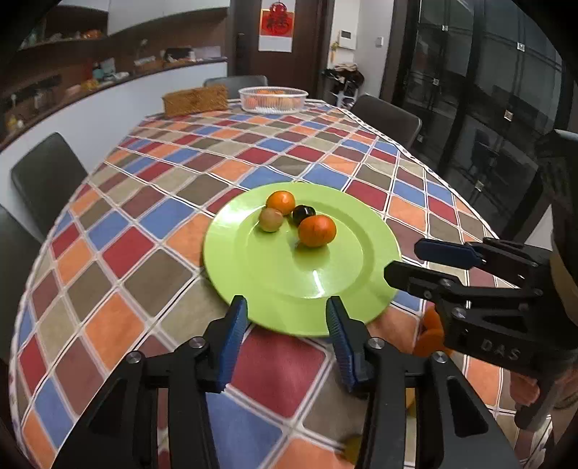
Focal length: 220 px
1. will need to grip the tan round fruit near (271,220), how wide is it
Report lengths in inches. Number only.
1.1
2. which one closer to camera, the green plate near (289,281) or the wicker box near (195,99)?
green plate
3. How far apart are the tan round fruit near (271,220) and the green plate near (289,281) in real space, point to point? Report lengths in inches. Number only.
2.9
4. distance camera the tan round fruit near (271,220)
Report lengths in inches. Number only.
9.7
